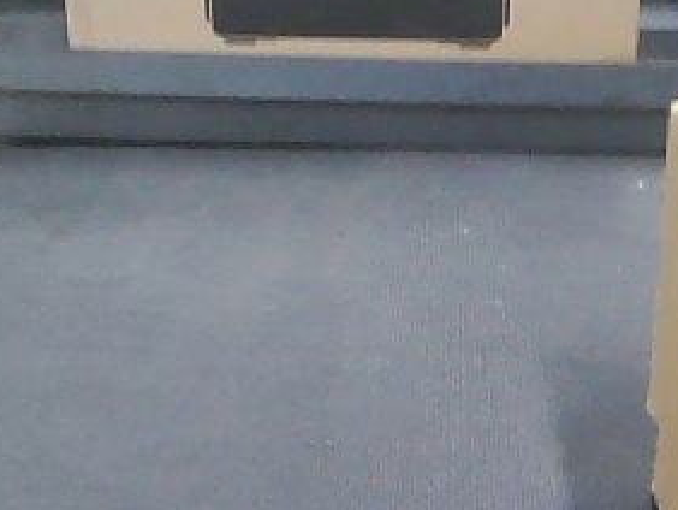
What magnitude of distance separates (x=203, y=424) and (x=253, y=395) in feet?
0.12

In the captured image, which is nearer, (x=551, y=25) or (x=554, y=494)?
(x=554, y=494)

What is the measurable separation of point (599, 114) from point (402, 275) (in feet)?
0.91

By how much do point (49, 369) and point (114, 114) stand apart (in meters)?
0.36

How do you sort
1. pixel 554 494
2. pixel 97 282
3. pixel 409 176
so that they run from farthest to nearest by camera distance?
pixel 409 176, pixel 97 282, pixel 554 494

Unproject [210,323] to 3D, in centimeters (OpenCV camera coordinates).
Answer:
(-7.7, 4.1, 71.6)

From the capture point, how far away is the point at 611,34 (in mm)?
950

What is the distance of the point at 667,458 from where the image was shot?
51.1 cm

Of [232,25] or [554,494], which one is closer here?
[554,494]

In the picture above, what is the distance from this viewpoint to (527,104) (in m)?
0.95

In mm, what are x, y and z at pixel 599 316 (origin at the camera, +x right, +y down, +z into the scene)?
(159, 37, 718)

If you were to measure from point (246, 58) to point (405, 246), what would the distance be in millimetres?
228

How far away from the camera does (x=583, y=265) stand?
0.78 metres

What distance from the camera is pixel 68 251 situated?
0.82 metres

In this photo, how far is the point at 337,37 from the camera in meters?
0.95

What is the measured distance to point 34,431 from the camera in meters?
0.61

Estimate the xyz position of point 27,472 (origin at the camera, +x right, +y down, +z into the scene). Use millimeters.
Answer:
(-148, 104, 576)

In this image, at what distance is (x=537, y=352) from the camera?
0.68 metres

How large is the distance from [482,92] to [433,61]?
0.04 meters

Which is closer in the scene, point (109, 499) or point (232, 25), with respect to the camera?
point (109, 499)

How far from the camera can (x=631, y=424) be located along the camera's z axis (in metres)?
0.61

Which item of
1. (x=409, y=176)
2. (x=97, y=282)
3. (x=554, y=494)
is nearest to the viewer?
(x=554, y=494)

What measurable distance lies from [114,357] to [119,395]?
1.79 inches
